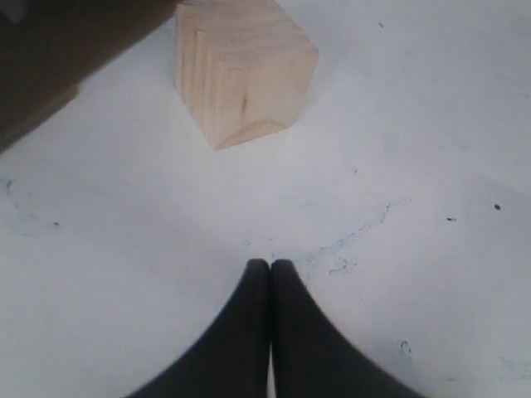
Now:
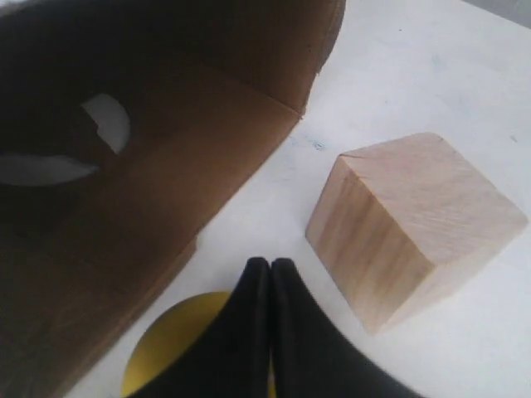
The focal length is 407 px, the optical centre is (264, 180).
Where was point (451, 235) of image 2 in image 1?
[250, 55]
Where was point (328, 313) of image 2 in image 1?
[184, 135]
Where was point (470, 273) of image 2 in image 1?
[288, 100]
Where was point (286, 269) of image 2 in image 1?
on the gripper
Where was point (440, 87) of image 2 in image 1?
out of view
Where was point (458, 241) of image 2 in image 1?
[254, 58]
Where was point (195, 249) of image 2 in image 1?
[76, 94]
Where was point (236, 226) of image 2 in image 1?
[116, 79]
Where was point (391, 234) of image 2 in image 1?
[208, 56]
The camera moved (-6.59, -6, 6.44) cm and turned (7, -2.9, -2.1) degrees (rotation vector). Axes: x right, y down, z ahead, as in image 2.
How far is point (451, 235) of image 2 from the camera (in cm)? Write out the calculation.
Match in image 1: (250, 55)
Lens distortion: small
Without the rotation = (250, 55) rotated by (-7, 2.9, 2.1) degrees = (274, 108)
Parallax in x = 274 - 451 = -177 px
Pixels from centre = 274 - 264 = 10 px
Depth = (focal length * move right - pixels from centre * move ahead) / parallax = (407 * (-6.59) - 10 * 6.44) / (-177) = (-2682.13 - 64.4) / (-177) = -2746.53 / (-177) = 15.5 cm
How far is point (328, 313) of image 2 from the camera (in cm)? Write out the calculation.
Match in image 1: (184, 135)
Lens distortion: small
Without the rotation = (184, 135) rotated by (-7, 2.9, 2.1) degrees = (206, 183)
Parallax in y = 183 - 313 = -130 px
Pixels from centre = 183 - 180 = 3 px
Depth = (focal length * move down - pixels from centre * move ahead) / parallax = (407 * (-6) - 3 * 6.44) / (-130) = (-2442 - 19.32) / (-130) = -2461.32 / (-130) = 18.9 cm
